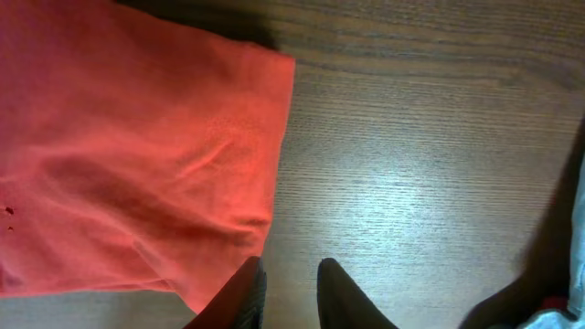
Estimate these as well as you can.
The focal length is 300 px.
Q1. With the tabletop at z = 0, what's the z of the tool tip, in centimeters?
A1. The tool tip's height over the tabletop is 10.5cm.

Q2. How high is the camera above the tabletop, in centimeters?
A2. The lens's height over the tabletop is 17.7cm.

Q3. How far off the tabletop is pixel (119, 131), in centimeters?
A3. Relative to the tabletop, the height of pixel (119, 131) is 1.5cm.

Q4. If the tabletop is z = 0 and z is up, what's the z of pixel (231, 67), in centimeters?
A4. Relative to the tabletop, the height of pixel (231, 67) is 1.9cm.

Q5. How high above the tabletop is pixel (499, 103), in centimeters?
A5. Relative to the tabletop, the height of pixel (499, 103) is 0.0cm.

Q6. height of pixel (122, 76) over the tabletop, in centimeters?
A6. Relative to the tabletop, the height of pixel (122, 76) is 1.5cm.

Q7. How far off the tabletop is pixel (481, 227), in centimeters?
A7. Pixel (481, 227) is 0.0cm above the tabletop.

